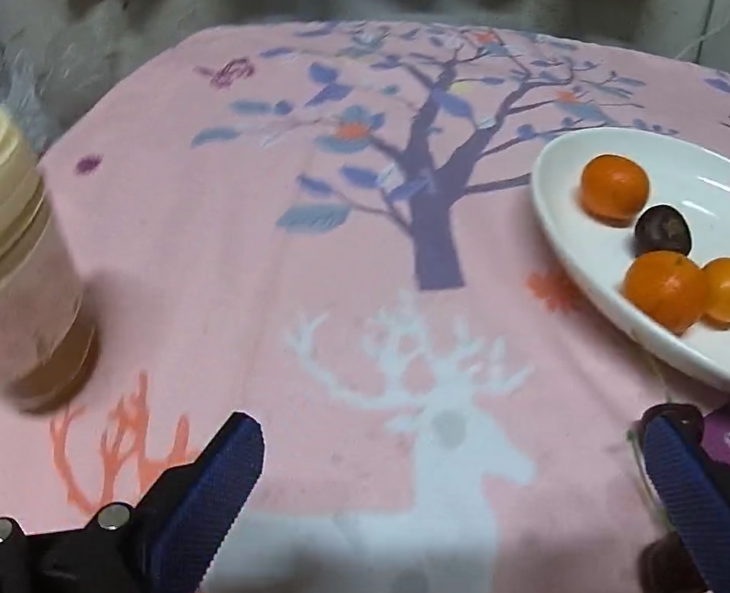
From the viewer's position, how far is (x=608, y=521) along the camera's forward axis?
0.146 m

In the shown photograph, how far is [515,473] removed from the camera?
0.165 metres

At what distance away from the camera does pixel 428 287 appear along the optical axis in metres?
0.234

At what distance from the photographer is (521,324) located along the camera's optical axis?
0.214 meters

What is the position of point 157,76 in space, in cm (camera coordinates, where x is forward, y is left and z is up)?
(44.4, 23.9, 23.5)

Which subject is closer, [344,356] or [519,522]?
[519,522]

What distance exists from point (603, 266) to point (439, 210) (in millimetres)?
103

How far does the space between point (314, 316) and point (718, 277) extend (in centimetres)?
20.4

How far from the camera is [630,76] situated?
499mm

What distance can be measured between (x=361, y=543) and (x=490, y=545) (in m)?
0.045

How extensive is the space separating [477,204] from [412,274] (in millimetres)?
76

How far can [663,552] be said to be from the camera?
120 millimetres

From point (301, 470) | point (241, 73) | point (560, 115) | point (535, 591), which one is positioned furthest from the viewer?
point (241, 73)

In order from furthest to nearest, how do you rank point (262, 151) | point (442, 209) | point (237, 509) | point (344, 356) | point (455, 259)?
point (262, 151)
point (442, 209)
point (455, 259)
point (344, 356)
point (237, 509)

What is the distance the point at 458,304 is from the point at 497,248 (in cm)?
5.0

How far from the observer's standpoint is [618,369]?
192 millimetres

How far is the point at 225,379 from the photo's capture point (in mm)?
196

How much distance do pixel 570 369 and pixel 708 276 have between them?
9.3cm

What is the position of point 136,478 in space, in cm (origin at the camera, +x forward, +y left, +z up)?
(16.1, 9.3, -7.0)

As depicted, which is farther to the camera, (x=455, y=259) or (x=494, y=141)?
(x=494, y=141)

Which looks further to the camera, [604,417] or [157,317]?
[157,317]

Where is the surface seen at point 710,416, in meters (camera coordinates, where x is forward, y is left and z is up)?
(0.171, -0.158, -0.058)

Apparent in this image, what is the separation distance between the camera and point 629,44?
923 millimetres
